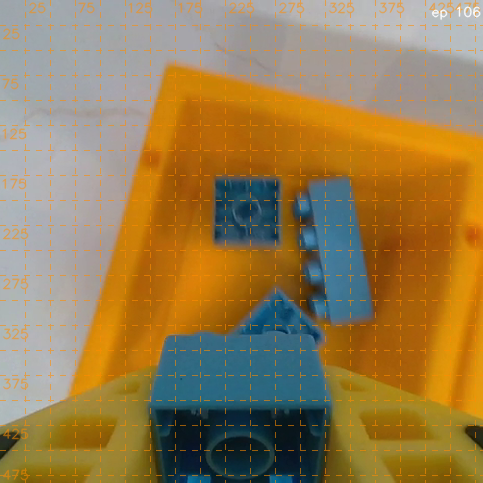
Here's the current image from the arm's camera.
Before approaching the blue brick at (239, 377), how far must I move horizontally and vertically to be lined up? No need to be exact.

left: 0 centimeters, up: 2 centimeters

